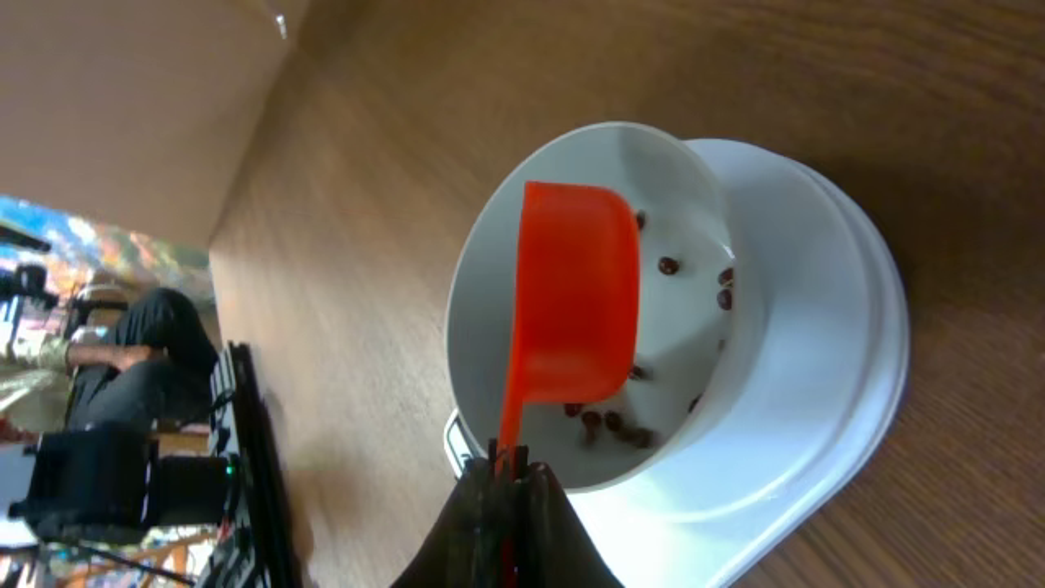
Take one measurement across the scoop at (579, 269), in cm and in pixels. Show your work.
Actual size ≈ 4.9 cm
Endpoints: (565, 402), (588, 186)
Apparent size = √((588 − 565)² + (402 − 186)²) = 217 px
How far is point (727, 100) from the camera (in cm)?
24.6
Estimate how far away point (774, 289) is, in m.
0.17
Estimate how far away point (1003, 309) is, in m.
0.16
